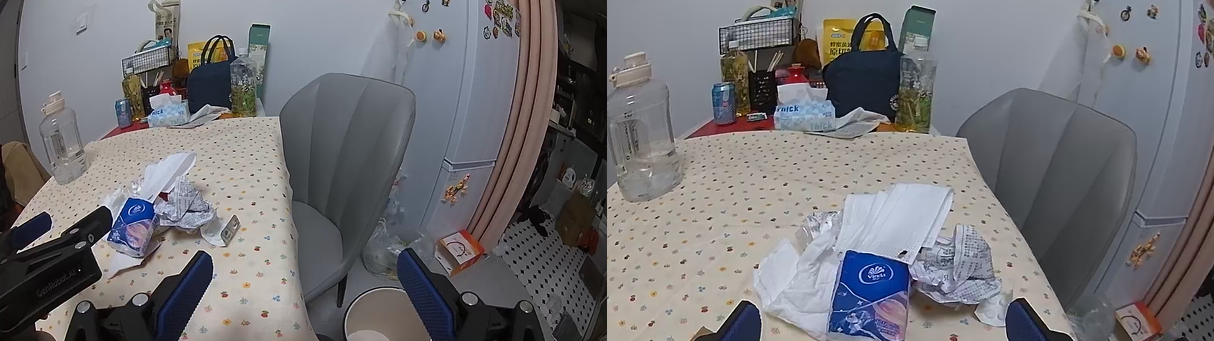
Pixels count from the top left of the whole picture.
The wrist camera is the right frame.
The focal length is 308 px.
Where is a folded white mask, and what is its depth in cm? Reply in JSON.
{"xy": [900, 217], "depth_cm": 27.2}
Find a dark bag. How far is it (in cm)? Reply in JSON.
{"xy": [864, 72], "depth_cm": 70.7}
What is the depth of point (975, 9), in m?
0.904
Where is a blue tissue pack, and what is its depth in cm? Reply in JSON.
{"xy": [871, 301], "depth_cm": 20.7}
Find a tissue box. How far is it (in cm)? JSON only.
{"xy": [804, 115], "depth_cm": 63.5}
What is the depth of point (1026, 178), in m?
0.688
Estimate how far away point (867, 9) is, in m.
0.893
